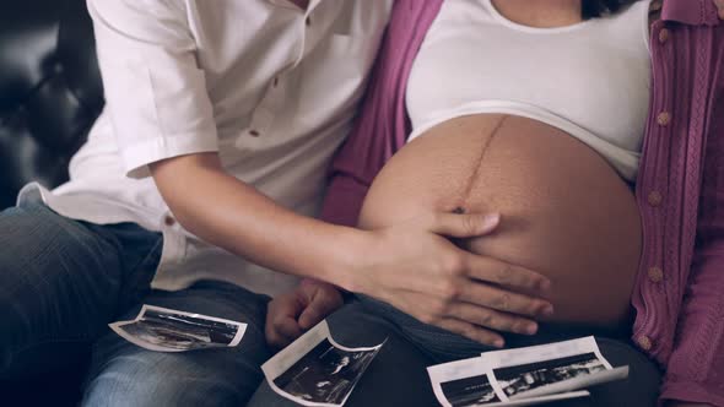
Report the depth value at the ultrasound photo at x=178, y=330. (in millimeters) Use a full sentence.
The range from the camera to the ultrasound photo at x=178, y=330 is 922 mm.

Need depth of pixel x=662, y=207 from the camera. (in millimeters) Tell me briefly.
The depth of pixel x=662, y=207 is 945 mm.

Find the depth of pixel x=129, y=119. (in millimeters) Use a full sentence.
Seen from the camera, pixel x=129, y=119 lies at a depth of 943 mm.

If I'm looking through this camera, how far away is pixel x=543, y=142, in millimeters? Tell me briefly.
The camera depth at pixel x=543, y=142 is 938 mm.

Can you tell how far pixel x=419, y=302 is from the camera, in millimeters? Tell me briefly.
From the lens, pixel x=419, y=302 is about 883 mm away.

